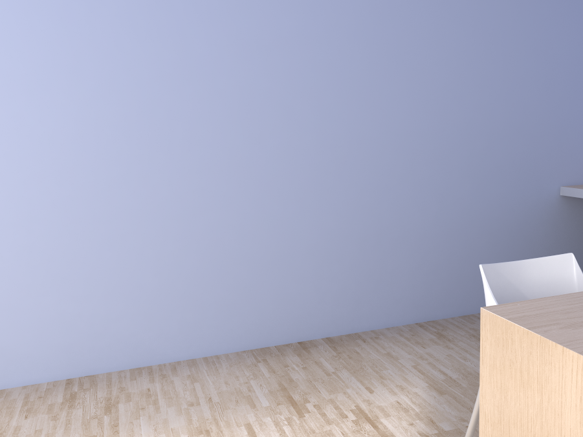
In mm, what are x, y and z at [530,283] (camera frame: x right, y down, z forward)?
(956, 260, 2270)

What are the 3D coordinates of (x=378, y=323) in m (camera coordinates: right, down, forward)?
(0.57, 0.68, 3.73)

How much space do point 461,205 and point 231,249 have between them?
157 centimetres

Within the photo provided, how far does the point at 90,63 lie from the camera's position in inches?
118

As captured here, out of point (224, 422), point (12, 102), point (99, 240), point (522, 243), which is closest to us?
point (224, 422)

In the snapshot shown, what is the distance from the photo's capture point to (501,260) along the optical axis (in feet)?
13.0

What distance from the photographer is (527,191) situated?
3.94 m

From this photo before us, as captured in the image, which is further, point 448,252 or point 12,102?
point 448,252

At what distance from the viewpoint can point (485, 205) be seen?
385cm

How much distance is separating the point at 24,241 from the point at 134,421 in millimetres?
1112

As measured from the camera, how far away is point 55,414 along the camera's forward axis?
9.21 feet

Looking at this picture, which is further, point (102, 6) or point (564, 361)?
point (102, 6)

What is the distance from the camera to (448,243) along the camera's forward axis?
3805mm

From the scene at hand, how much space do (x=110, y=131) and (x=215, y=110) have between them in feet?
1.87

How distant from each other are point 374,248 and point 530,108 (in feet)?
4.78

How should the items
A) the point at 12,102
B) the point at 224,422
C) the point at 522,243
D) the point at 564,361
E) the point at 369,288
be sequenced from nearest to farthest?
the point at 564,361, the point at 224,422, the point at 12,102, the point at 369,288, the point at 522,243

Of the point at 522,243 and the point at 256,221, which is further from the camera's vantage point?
the point at 522,243

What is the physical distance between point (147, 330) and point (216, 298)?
421 millimetres

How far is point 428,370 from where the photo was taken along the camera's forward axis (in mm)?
3087

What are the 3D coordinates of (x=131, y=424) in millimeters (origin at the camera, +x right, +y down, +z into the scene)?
(-738, 949, 2672)

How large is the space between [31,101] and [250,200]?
1257mm

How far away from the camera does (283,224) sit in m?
3.44

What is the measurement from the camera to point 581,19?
387 cm
